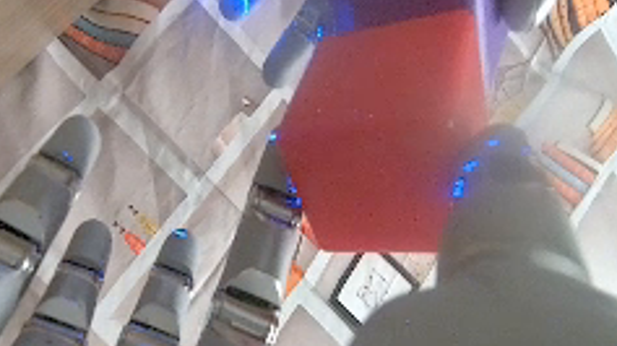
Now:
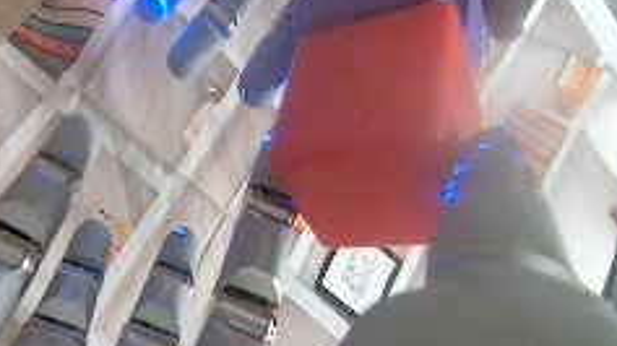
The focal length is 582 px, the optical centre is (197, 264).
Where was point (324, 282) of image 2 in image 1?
[338, 296]
